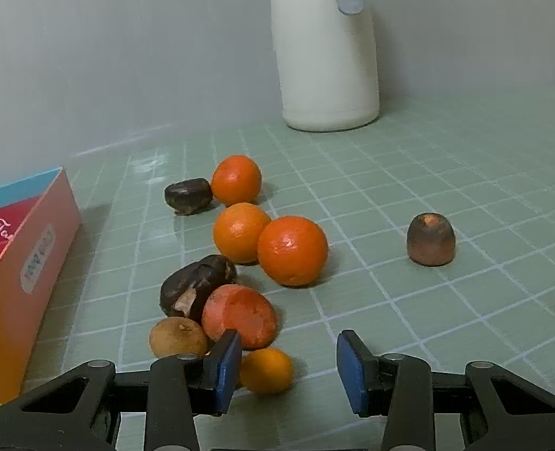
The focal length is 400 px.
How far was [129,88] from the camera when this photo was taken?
52.1 cm

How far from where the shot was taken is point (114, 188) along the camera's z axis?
1.371 ft

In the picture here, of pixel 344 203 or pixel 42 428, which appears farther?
pixel 344 203

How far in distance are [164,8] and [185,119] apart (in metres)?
0.17

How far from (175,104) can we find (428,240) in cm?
43.9

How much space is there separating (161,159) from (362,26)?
0.941 ft

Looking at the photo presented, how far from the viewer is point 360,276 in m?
0.23

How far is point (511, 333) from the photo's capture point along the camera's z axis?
0.16m

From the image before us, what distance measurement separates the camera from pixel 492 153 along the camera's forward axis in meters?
0.36

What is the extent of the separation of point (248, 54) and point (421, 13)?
27.7cm

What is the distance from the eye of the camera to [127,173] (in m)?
0.46

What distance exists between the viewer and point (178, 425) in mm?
69

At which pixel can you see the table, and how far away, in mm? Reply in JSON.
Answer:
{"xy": [478, 173], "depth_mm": 325}

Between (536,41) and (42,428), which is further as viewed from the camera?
(536,41)

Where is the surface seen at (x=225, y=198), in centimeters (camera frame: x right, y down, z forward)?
(-4.1, -2.1, 31.6)

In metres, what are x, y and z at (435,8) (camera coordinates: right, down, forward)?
(0.245, -0.346, 0.535)

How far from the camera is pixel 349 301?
209 millimetres
